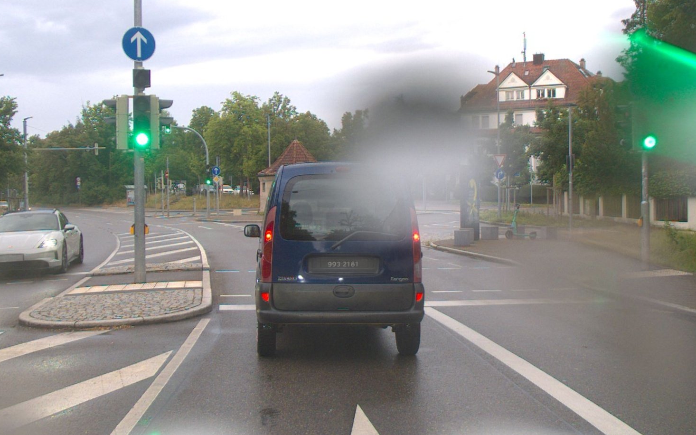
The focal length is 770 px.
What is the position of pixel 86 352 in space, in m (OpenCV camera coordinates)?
(-2.67, 1.31, 7.84)

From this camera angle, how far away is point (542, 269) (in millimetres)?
16495

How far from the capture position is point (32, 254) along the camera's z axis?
16.2m

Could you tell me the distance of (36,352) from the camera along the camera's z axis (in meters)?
7.97

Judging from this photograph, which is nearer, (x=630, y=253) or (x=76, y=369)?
(x=76, y=369)

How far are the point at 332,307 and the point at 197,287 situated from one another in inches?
247

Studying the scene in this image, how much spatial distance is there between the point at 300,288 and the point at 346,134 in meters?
71.8

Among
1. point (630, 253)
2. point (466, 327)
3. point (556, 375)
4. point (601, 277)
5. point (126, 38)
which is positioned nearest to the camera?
point (556, 375)

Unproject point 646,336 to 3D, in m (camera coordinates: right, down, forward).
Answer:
(3.33, 1.27, 8.65)

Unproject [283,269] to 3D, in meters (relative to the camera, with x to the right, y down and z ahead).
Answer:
(-0.59, 0.45, 7.01)

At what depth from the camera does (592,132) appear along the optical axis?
44.5 meters

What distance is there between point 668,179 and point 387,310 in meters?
34.6

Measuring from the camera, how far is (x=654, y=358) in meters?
7.44

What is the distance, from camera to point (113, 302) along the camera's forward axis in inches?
416

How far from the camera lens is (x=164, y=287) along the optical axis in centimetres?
1307

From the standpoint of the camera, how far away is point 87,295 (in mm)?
11820

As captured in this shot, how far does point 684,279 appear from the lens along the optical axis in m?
13.4

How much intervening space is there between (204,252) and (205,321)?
12.3 metres

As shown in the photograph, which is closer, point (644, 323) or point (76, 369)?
point (76, 369)

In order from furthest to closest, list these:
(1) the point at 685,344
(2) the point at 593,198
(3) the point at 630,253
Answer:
(2) the point at 593,198 > (3) the point at 630,253 > (1) the point at 685,344

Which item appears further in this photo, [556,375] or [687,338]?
[687,338]

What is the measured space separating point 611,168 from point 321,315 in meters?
37.8

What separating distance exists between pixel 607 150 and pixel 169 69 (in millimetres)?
31742
